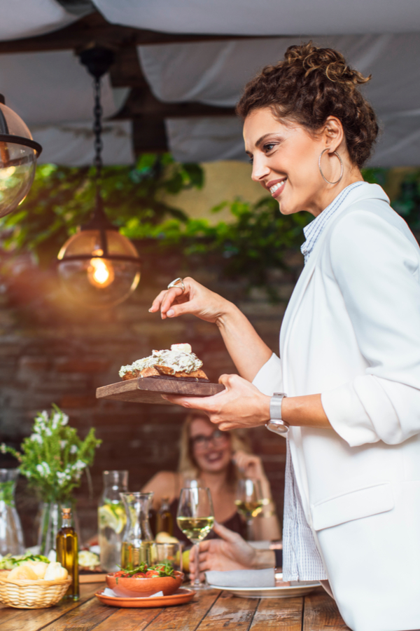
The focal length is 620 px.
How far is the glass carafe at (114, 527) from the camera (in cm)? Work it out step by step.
Edge pixels: (113, 470), (109, 572)
Actual size ≈ 28.7 cm
Apparent size = sqrt((113 - 109)^2 + (572 - 470)^2) = 102 px
Distance = focal length * actual size / apparent size = 620 * 28.7 / 102 = 174.5 cm
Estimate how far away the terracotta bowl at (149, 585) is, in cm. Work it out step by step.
Edge pixels: (106, 585), (183, 580)
Actual size ≈ 16.1 cm
Apparent size = sqrt((183 - 106)^2 + (585 - 580)^2) = 77 px
Distance = focal length * actual size / apparent size = 620 * 16.1 / 77 = 129.6 cm
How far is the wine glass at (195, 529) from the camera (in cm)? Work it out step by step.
Edge pixels: (195, 487), (195, 590)
Actual size ≈ 25.3 cm
Apparent size = 590 - 487 = 103 px
Distance = focal length * actual size / apparent size = 620 * 25.3 / 103 = 152.3 cm
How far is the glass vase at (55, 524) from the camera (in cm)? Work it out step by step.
Edge pixels: (46, 502), (46, 556)
Actual size ≈ 15.6 cm
Apparent size = 556 - 502 = 54 px
Distance = focal length * actual size / apparent size = 620 * 15.6 / 54 = 179.1 cm
